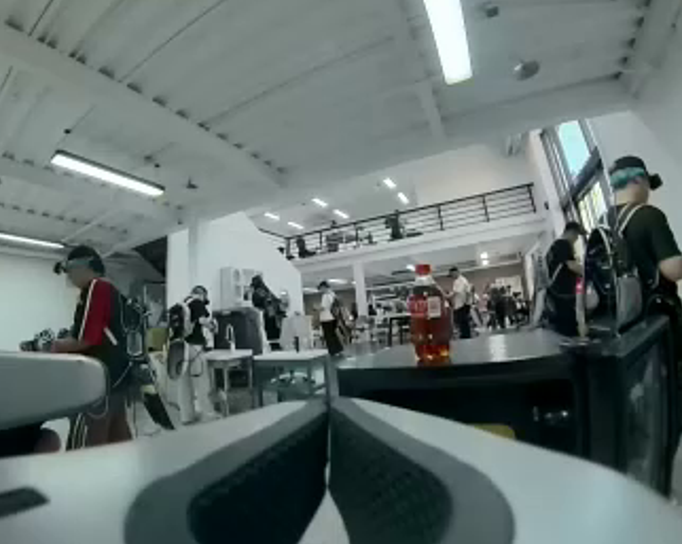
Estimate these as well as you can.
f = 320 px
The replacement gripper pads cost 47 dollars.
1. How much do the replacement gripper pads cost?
They cost 47 dollars.
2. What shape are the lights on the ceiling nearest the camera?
They are long, narrow strips.
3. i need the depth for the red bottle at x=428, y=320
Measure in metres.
0.53 m.
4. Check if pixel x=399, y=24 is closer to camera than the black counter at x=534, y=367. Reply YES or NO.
NO.
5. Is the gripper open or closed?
Closed
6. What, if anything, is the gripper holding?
The gripper isn't holding anything.
